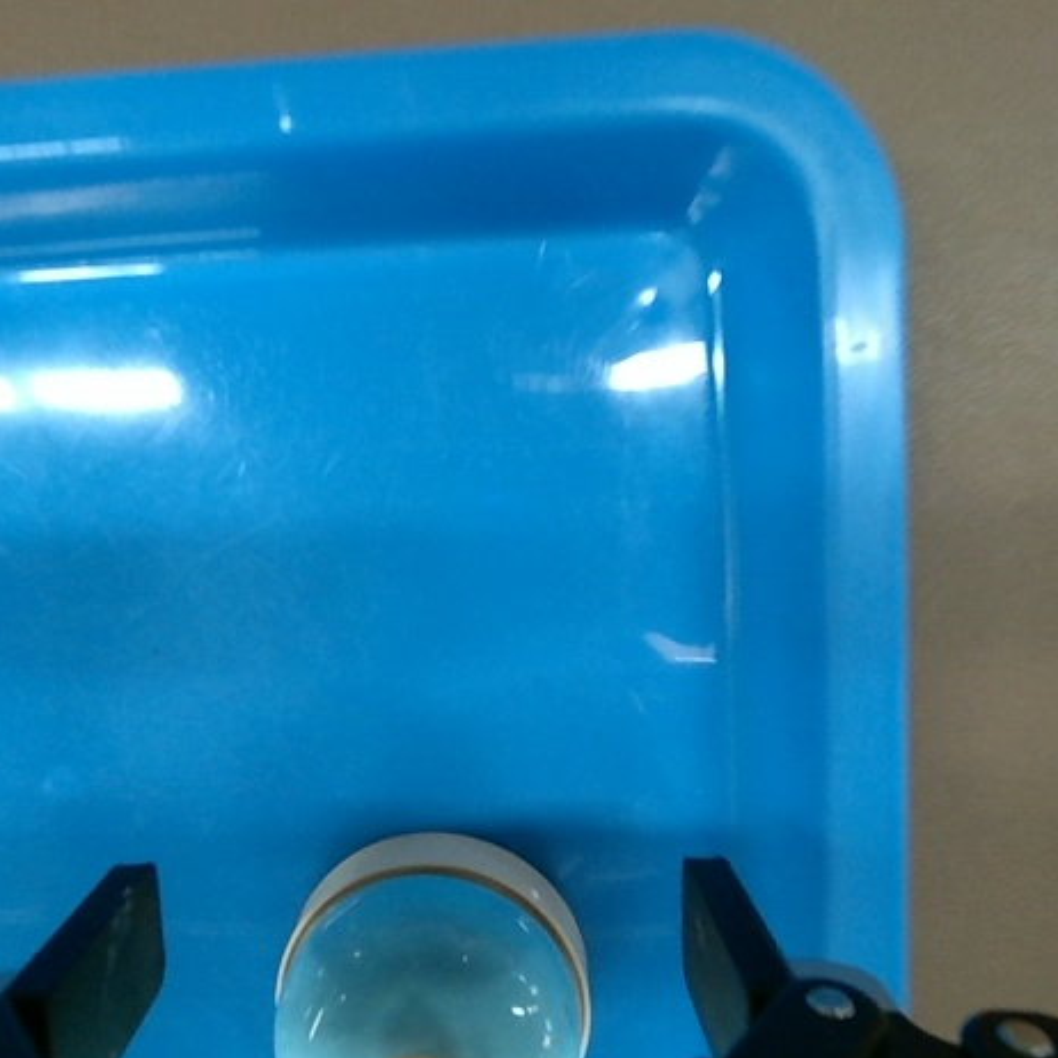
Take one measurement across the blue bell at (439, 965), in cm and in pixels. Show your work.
Physical span ≈ 5.8 cm
Edge pixels: (280, 965), (587, 965)
Span in pixels = 587 − 280 = 307 px
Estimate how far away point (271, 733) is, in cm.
18.3
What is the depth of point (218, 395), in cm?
17.7
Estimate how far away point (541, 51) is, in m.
0.140
